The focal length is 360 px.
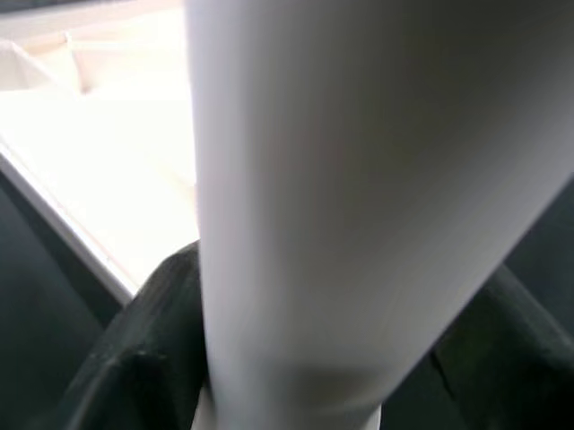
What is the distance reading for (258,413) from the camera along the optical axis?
0.208 feet

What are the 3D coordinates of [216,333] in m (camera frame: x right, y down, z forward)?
(-0.012, 0.021, 0.062)

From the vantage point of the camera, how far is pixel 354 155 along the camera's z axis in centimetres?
4.7

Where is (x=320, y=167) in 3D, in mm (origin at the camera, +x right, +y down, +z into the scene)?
(5, -6, 49)

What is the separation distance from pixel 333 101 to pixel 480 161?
0.075ft

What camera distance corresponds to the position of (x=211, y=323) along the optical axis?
0.203ft

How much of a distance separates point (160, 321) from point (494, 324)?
0.056 metres

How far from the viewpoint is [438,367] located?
0.227ft

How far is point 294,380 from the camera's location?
0.057 meters

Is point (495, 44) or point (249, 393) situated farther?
point (249, 393)

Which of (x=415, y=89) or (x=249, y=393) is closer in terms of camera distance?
(x=415, y=89)

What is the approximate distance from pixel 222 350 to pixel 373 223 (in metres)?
0.034

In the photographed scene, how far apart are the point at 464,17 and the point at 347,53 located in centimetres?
1.3

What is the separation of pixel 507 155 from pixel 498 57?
0.051 ft

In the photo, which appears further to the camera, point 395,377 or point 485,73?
point 395,377

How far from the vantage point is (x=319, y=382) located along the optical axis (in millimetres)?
57

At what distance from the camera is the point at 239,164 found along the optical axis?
0.055 metres

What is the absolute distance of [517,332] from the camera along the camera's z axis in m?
0.061

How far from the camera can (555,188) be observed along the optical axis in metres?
0.061

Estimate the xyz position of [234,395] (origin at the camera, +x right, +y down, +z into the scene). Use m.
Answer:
(-0.009, 0.033, 0.064)

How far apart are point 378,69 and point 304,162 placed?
15mm
